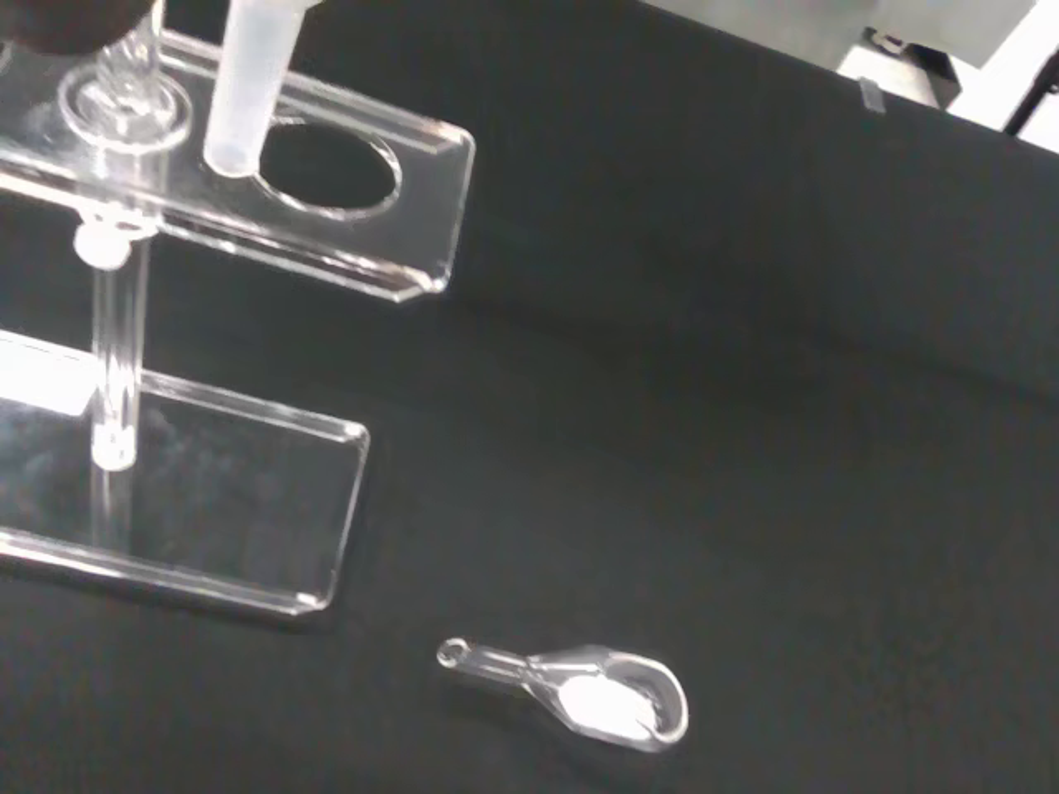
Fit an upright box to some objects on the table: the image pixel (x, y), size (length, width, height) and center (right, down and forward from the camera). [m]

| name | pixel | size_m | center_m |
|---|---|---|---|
| clear glass scoop | [603, 693] | [0.106, 0.029, 0.022] | [0.016, 0.119, 0.420] |

